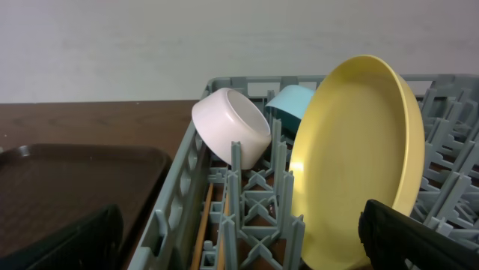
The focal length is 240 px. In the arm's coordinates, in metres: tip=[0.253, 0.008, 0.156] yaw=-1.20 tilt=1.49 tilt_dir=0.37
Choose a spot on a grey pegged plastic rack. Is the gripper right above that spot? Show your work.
Grey pegged plastic rack: pixel (247, 187)
Spot straight below the gripper: below the image
Error right in the image ≈ 0.005 m
Error up in the image ≈ 0.186 m
Image right, in the arm's axes = (cos(yaw), sin(yaw)) = (cos(-1.20), sin(-1.20)) = (0.362, -0.932)
Image up, in the arm's axes = (-sin(yaw), cos(yaw)) = (0.932, 0.362)
Move = error right * image right + error up * image up = 0.005 * (0.362, -0.932) + 0.186 * (0.932, 0.362) = (0.175, 0.063) m
New position = tip + move = (0.253, 0.008) + (0.175, 0.063) = (0.428, 0.071) m
Distance to move = sqrt(0.175^2 + 0.063^2) = 0.186 m
Lined up (within 0.02 m)? 0.186 >= 0.02, so no
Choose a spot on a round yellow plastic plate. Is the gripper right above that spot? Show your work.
Round yellow plastic plate: pixel (352, 165)
Spot straight below the gripper: below the image
Error right in the image ≈ 0.103 m
Error up in the image ≈ 0.116 m
Image right, in the arm's axes = (cos(yaw), sin(yaw)) = (cos(-1.20), sin(-1.20)) = (0.362, -0.932)
Image up, in the arm's axes = (-sin(yaw), cos(yaw)) = (0.932, 0.362)
Move = error right * image right + error up * image up = 0.103 * (0.362, -0.932) + 0.116 * (0.932, 0.362) = (0.145, -0.054) m
New position = tip + move = (0.253, 0.008) + (0.145, -0.054) = (0.398, -0.046) m
Distance to move = sqrt(0.145^2 + (-0.054)^2) = 0.155 m
Lined up (within 0.02 m)? 0.155 >= 0.02, so no
